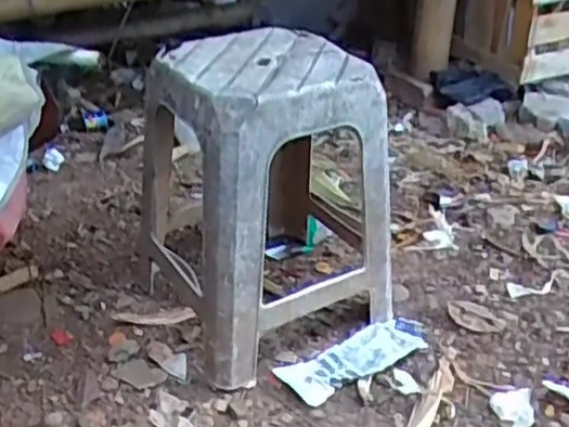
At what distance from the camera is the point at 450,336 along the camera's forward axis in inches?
49.34

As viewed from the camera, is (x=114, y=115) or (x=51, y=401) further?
(x=114, y=115)

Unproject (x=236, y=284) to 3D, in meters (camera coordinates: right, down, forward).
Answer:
(-0.069, 0.103, 1.076)

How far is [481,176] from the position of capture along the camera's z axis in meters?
1.699

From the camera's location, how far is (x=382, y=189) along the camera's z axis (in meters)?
1.184

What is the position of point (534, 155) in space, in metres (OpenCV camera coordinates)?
(0.608, -0.141, 1.795)

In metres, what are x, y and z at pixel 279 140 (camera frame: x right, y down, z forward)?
(-0.007, -0.100, 1.012)

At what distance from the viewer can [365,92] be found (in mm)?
1068

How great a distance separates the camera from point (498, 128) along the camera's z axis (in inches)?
73.95

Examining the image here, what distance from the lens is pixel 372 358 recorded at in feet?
3.892

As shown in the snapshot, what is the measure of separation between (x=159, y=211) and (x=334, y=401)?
1.531 ft

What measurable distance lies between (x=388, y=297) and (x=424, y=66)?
94.8 cm

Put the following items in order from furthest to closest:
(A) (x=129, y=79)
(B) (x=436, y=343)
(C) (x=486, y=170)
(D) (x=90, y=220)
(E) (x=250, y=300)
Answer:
1. (A) (x=129, y=79)
2. (C) (x=486, y=170)
3. (D) (x=90, y=220)
4. (B) (x=436, y=343)
5. (E) (x=250, y=300)

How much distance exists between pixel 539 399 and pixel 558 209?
557 millimetres

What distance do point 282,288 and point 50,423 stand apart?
46.3 centimetres

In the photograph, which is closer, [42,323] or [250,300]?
[250,300]

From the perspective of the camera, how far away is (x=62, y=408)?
1.108 metres

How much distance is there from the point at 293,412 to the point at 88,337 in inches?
15.01

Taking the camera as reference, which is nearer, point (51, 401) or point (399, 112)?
point (51, 401)

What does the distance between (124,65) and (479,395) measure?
1.495m

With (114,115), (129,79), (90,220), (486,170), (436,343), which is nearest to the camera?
(436,343)

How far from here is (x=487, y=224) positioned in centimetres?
154.4

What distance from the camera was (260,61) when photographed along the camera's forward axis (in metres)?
1.130
